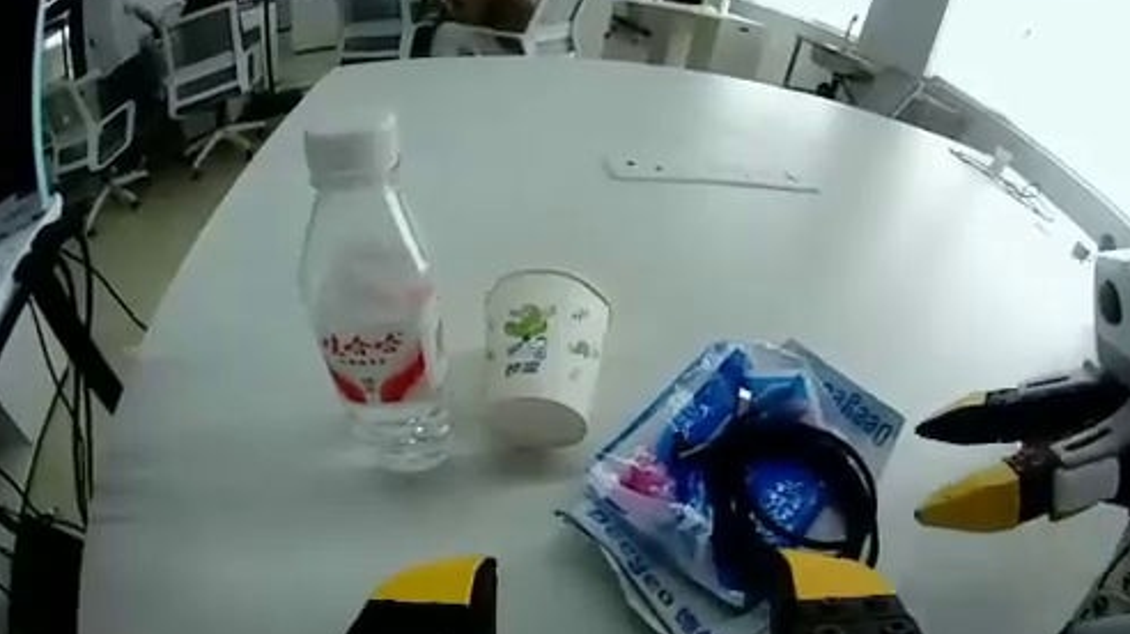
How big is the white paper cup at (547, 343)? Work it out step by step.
Physical size: about 9.3 cm
Edge pixels: (547, 269), (547, 446)
Apparent size = 446 - 269 = 177 px
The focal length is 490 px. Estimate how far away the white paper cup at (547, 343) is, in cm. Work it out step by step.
Depth = focal length * physical size / apparent size = 490 * 9.3 / 177 = 25.7 cm
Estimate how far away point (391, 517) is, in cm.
20.6
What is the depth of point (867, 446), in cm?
27.8
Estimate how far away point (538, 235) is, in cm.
39.5
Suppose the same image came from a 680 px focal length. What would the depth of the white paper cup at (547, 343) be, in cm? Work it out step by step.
Depth = focal length * physical size / apparent size = 680 * 9.3 / 177 = 35.7 cm
